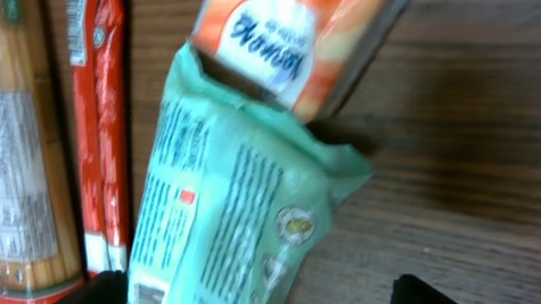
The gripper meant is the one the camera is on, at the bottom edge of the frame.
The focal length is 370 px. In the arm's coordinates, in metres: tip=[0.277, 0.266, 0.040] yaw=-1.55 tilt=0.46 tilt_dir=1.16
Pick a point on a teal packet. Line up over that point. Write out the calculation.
Teal packet: pixel (224, 227)
Going straight down, the gripper lands at: (293, 250)
Gap right in the image ≈ -0.025 m
Gap up in the image ≈ 0.003 m
Image right, in the arm's axes = (cos(yaw), sin(yaw)) = (cos(-1.55), sin(-1.55)) = (0.021, -1.000)
Image up, in the arm's axes = (-sin(yaw), cos(yaw)) = (1.000, 0.021)
Move = gap right * image right + gap up * image up = -0.025 * (0.021, -1.000) + 0.003 * (1.000, 0.021) = (0.002, 0.025) m
New position = tip + move = (0.277, 0.266) + (0.002, 0.025) = (0.279, 0.291) m
Length of the move = sqrt(0.002^2 + 0.025^2) = 0.025 m
Lined up before moving (within 0.02 m)? 0.025 >= 0.02, so no
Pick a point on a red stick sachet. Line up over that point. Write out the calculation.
Red stick sachet: pixel (100, 113)
Going straight down, the gripper lands at: (293, 250)
Gap right in the image ≈ -0.095 m
Gap up in the image ≈ 0.036 m
Image right, in the arm's axes = (cos(yaw), sin(yaw)) = (cos(-1.55), sin(-1.55)) = (0.021, -1.000)
Image up, in the arm's axes = (-sin(yaw), cos(yaw)) = (1.000, 0.021)
Move = gap right * image right + gap up * image up = -0.095 * (0.021, -1.000) + 0.036 * (1.000, 0.021) = (0.034, 0.096) m
New position = tip + move = (0.277, 0.266) + (0.034, 0.096) = (0.311, 0.362) m
Length of the move = sqrt(0.034^2 + 0.096^2) = 0.102 m
Lined up before moving (within 0.02 m)? 0.102 >= 0.02, so no
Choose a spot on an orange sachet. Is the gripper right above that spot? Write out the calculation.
Orange sachet: pixel (297, 16)
Going straight down, the gripper lands at: (293, 250)
Gap right in the image ≈ -0.001 m
Gap up in the image ≈ 0.069 m
Image right, in the arm's axes = (cos(yaw), sin(yaw)) = (cos(-1.55), sin(-1.55)) = (0.021, -1.000)
Image up, in the arm's axes = (-sin(yaw), cos(yaw)) = (1.000, 0.021)
Move = gap right * image right + gap up * image up = -0.001 * (0.021, -1.000) + 0.069 * (1.000, 0.021) = (0.069, 0.002) m
New position = tip + move = (0.277, 0.266) + (0.069, 0.002) = (0.346, 0.268) m
Length of the move = sqrt(0.069^2 + 0.002^2) = 0.069 m
Lined up (within 0.02 m)? 0.069 >= 0.02, so no
